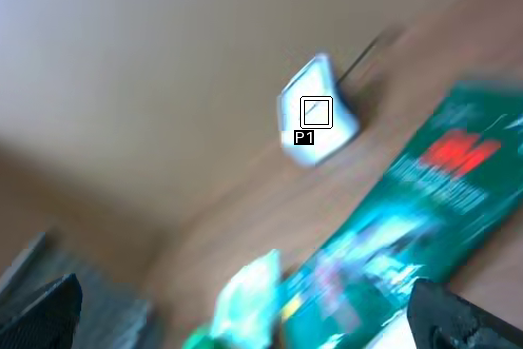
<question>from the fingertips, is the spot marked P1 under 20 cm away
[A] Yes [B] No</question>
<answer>B</answer>
